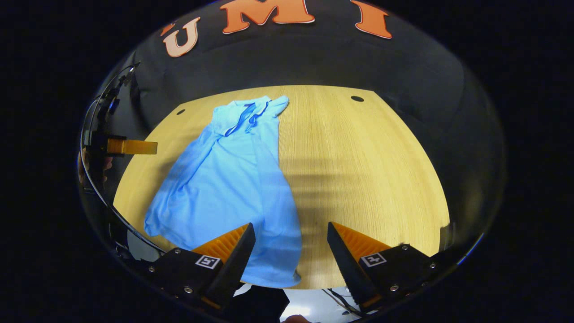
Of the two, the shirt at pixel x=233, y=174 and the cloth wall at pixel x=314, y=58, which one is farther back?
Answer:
cloth wall
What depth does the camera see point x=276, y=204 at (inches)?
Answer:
8.6
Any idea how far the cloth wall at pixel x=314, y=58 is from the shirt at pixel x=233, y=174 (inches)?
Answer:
21.7
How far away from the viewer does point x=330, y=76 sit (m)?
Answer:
0.482
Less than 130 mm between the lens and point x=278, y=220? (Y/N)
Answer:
N.
